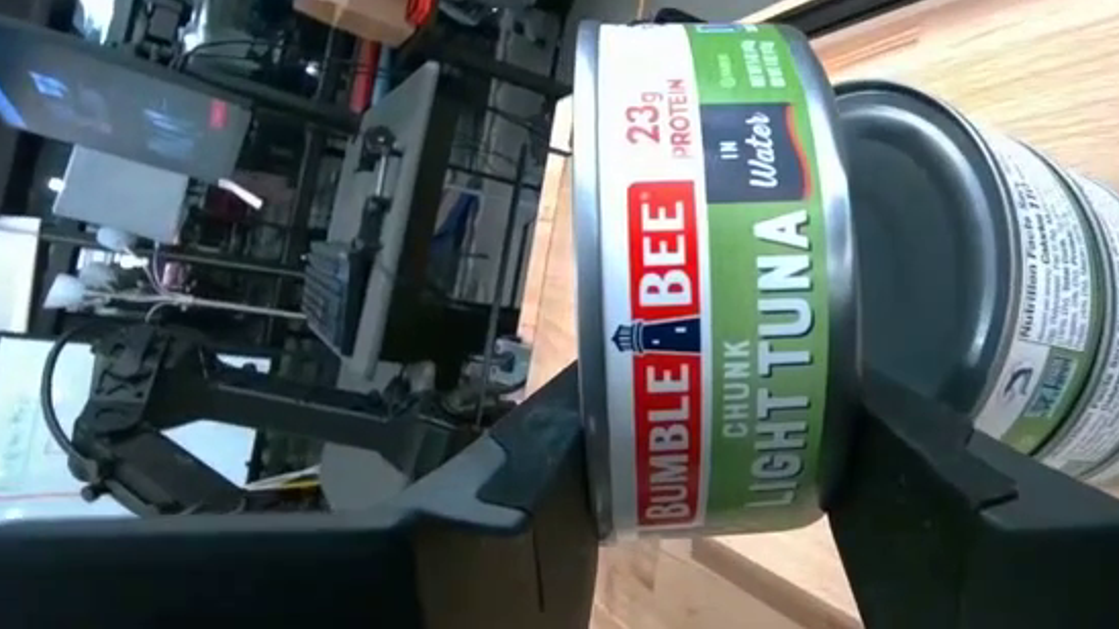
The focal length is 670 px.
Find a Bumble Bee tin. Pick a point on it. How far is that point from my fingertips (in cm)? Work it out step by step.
Where the fingertips would meet: at (721, 376), depth ≈ 10.9 cm
Bumble Bee tin: at (705, 282), depth ≈ 7.6 cm
Ahead = object depth - fingertip depth = 7.6 - 10.9 = -3.3 cm
Right of the fingertips ≈ -0.5 cm
Down from the fingertips ≈ -1.6 cm
Straight-line distance = sqrt(ahead^2 + right^2 + down^2) = sqrt((-3.3)^2 + (-0.5)^2 + (-1.6)^2) = 3.7 cm
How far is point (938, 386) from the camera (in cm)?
11.6
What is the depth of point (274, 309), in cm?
303.5
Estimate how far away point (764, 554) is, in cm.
45.4
